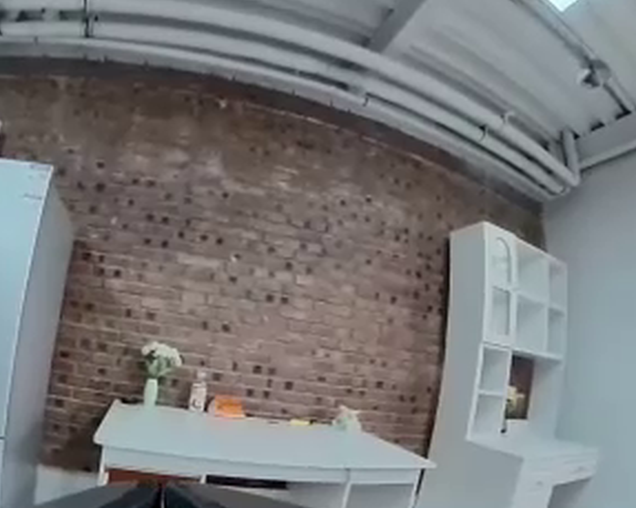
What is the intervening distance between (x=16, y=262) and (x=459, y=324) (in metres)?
2.089

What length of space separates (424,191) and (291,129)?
2.964 feet

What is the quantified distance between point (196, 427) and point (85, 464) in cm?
64.2

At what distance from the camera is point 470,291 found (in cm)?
196.2

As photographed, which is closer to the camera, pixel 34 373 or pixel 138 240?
pixel 34 373

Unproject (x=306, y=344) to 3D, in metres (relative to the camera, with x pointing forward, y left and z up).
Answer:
(1.666, 0.040, -0.440)

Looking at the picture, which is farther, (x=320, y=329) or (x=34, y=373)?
(x=320, y=329)

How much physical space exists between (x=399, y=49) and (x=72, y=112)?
1.742m

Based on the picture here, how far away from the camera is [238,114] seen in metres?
1.778

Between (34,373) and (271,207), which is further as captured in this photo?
(271,207)

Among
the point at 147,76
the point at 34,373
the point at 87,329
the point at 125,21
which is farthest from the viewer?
the point at 147,76

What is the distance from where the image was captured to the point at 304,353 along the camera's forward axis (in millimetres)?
1651

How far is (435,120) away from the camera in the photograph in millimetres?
2225

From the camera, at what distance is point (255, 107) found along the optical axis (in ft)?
6.030

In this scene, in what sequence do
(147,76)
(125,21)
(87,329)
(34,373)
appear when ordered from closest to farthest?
(34,373) → (87,329) → (125,21) → (147,76)

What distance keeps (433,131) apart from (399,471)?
73.79 inches

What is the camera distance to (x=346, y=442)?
4.207ft

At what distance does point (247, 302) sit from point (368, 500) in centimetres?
103.6

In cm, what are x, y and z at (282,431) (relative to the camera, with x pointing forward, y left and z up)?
(127.5, 10.3, -71.2)

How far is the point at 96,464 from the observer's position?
1.061 metres

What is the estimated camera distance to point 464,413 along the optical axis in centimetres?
174.6

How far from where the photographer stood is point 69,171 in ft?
4.270

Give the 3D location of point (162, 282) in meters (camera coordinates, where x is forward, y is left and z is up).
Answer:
(1.398, 0.679, -0.115)
